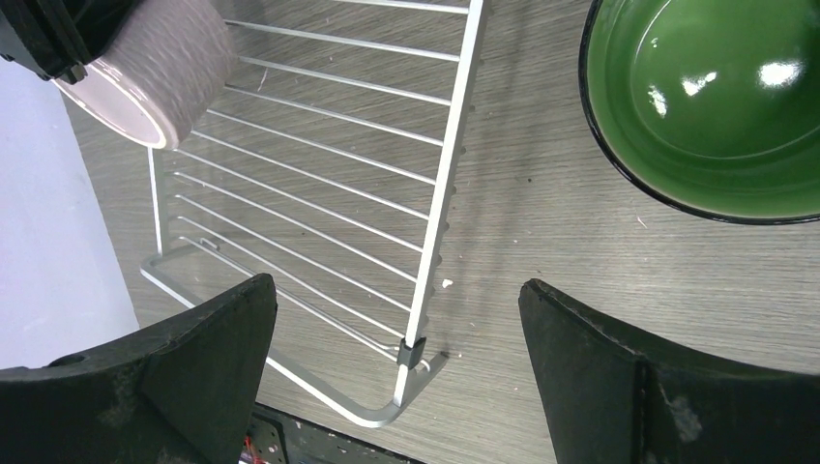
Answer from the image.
[INFO] the green-lined mug distance from fingertips (mm): 186
